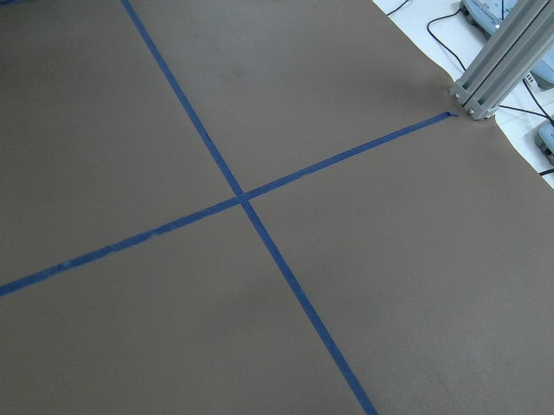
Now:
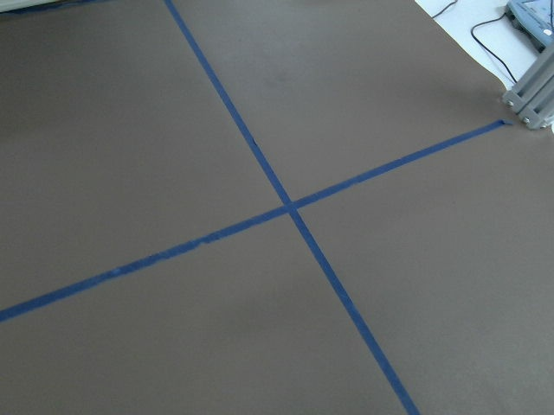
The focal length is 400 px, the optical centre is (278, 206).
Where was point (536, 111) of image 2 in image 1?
[479, 102]
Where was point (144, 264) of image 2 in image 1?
[95, 257]
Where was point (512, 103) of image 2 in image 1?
[458, 95]
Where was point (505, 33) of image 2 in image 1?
[459, 28]
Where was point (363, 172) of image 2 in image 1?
[314, 163]
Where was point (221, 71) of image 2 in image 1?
[175, 66]
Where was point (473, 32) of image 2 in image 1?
[428, 27]
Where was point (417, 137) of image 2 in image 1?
[367, 128]
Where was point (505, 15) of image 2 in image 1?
[460, 11]
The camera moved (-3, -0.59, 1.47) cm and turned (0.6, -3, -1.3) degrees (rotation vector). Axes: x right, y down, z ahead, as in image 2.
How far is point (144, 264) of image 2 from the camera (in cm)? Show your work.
In image 1: (95, 257)
Lens distortion: small
Corrected for the turn = (95, 257) rotated by (-0.6, 3, 1.3) degrees = (118, 256)
Parallax in x = 118 - 144 = -26 px
Pixels from centre = 118 - 278 = -160 px
Depth = (focal length * move right - pixels from centre * move ahead) / parallax = (400 * (-3) - (-160) * 1.47) / (-26) = (-1200 - (-235.2)) / (-26) = -964.8 / (-26) = 37.1 cm
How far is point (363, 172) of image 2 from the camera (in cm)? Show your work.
In image 1: (314, 163)
Lens distortion: small
Corrected for the turn = (314, 163) rotated by (-0.6, 3, 1.3) degrees = (336, 168)
Parallax in x = 336 - 363 = -27 px
Pixels from centre = 336 - 278 = 58 px
Depth = (focal length * move right - pixels from centre * move ahead) / parallax = (400 * (-3) - 58 * 1.47) / (-27) = (-1200 - 85.26) / (-27) = -1285.26 / (-27) = 47.6 cm
